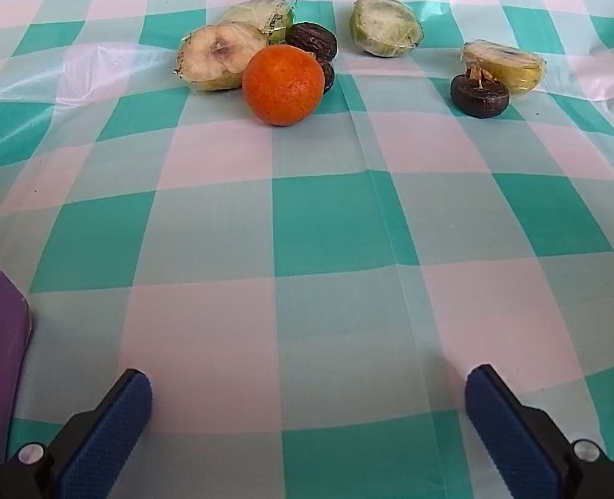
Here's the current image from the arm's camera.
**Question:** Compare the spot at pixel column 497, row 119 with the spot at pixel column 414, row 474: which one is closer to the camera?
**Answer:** the spot at pixel column 414, row 474

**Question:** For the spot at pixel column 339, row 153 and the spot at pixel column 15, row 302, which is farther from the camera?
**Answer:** the spot at pixel column 339, row 153

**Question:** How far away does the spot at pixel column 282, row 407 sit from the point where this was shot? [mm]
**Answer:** 110 mm

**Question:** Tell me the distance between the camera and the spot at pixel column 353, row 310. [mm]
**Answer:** 131 mm

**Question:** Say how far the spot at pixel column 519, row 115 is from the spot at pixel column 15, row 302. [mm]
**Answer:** 307 mm

